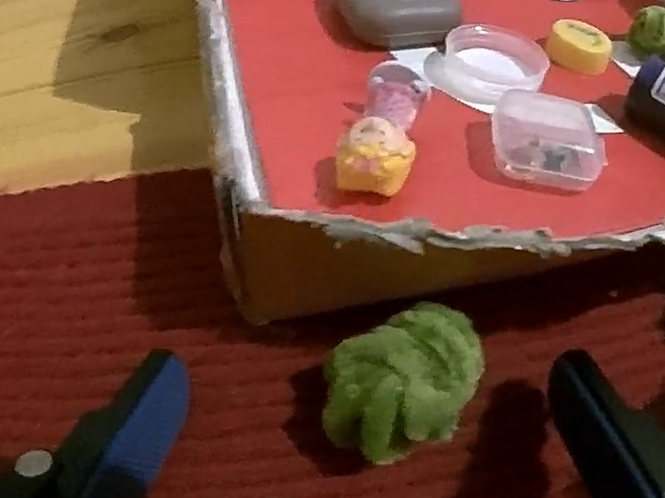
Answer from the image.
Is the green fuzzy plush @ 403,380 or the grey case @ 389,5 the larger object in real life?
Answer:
the grey case
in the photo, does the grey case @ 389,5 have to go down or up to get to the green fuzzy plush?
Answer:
down
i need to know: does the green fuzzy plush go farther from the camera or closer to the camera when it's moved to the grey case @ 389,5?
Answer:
farther
